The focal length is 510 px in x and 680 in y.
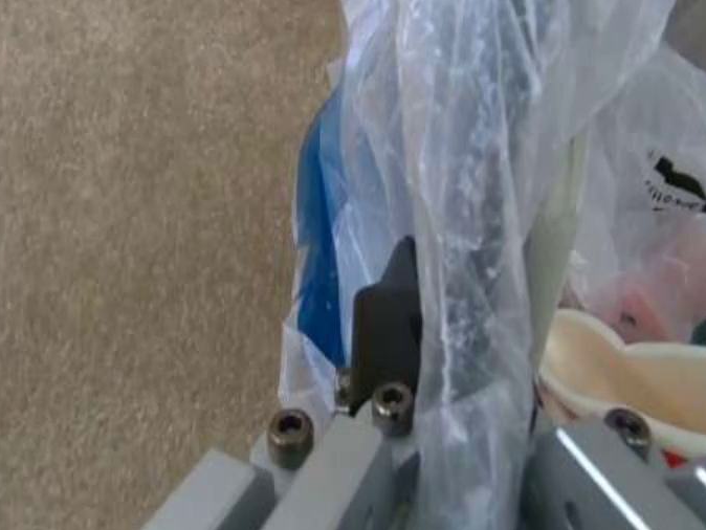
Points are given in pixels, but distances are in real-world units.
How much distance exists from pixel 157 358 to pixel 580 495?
0.914 ft

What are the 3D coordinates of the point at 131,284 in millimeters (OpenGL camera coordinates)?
(-137, -9, -323)

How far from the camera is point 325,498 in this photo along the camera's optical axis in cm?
7.6

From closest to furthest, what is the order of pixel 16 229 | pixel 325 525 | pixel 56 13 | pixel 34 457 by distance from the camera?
pixel 325 525 < pixel 34 457 < pixel 16 229 < pixel 56 13

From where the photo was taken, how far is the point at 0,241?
319mm

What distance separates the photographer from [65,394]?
300 millimetres

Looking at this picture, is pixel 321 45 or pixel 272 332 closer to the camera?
pixel 272 332

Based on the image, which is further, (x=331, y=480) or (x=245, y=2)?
(x=245, y=2)

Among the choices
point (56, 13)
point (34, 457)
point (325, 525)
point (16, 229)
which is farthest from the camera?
point (56, 13)

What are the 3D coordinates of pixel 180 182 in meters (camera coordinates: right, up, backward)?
(-0.113, 0.041, -0.344)

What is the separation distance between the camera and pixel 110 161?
0.342 meters

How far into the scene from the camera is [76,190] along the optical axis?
0.334 meters

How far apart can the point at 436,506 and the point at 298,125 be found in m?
0.297

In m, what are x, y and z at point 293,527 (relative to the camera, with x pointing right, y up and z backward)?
(-0.008, -0.028, -0.071)

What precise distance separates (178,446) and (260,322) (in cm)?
7.3

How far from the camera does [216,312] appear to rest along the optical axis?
0.324m

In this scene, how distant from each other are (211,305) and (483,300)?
0.256 m

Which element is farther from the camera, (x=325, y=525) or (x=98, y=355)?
(x=98, y=355)

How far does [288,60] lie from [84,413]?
0.221 m

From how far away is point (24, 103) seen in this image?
345 mm

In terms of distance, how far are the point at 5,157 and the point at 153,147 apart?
0.294 ft

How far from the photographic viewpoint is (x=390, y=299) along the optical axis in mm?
122

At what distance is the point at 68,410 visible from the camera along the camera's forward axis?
29.8cm
